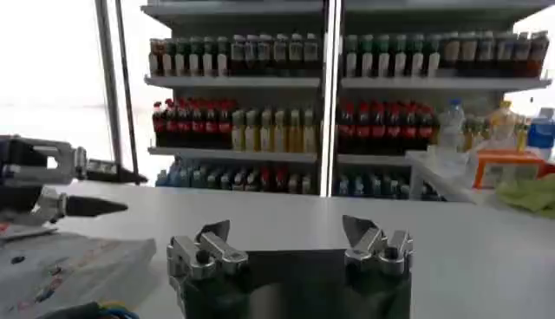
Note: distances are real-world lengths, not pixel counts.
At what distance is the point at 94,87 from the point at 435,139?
238.1 cm

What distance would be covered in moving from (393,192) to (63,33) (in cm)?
256.3

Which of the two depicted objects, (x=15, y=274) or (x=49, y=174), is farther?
(x=15, y=274)

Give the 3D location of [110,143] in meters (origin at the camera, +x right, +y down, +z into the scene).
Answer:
(-1.343, -0.169, 2.249)

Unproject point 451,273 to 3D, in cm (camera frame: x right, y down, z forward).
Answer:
(24.0, 15.3, 40.1)

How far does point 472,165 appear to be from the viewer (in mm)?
796

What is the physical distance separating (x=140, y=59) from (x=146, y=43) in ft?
0.385

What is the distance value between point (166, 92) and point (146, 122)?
0.294 meters

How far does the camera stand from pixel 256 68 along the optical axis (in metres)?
1.421

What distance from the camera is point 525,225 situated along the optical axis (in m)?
0.551

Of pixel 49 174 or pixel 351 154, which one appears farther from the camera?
pixel 351 154

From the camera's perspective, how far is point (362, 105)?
1397mm

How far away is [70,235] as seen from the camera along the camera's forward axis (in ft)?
1.552

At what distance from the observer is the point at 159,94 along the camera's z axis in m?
2.107

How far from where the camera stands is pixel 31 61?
2.226 m

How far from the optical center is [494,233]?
517mm

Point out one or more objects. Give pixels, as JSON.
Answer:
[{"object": "shirt", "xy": [60, 270]}]

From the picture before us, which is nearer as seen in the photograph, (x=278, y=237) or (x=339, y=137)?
(x=278, y=237)
